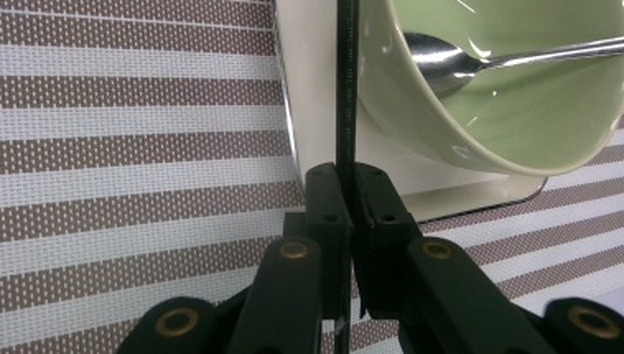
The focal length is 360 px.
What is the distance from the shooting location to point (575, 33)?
160 millimetres

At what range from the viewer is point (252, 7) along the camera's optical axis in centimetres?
15.7

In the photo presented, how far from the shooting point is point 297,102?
0.519 ft

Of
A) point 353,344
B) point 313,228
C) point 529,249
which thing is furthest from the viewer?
point 529,249

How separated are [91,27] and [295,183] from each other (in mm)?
99

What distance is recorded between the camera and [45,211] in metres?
0.122

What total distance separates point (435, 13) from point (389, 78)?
0.083m

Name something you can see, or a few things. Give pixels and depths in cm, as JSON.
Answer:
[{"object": "bowl", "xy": [502, 97], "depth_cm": 18.0}, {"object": "spoon", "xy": [460, 65], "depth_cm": 15.3}, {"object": "chopstick", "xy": [346, 79], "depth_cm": 9.2}]

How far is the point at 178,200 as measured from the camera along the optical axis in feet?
0.455

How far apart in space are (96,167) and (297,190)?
0.257 ft

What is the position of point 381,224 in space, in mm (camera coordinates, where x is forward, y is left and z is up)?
(78, -15, -10)

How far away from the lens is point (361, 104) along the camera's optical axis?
17.0 cm

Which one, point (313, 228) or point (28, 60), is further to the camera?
point (28, 60)

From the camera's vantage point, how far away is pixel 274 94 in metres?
0.158

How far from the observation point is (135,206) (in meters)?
0.133

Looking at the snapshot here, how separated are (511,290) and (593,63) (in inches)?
4.89

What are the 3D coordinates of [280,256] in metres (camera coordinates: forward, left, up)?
(0.071, 0.006, -0.016)

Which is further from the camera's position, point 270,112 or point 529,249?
point 529,249
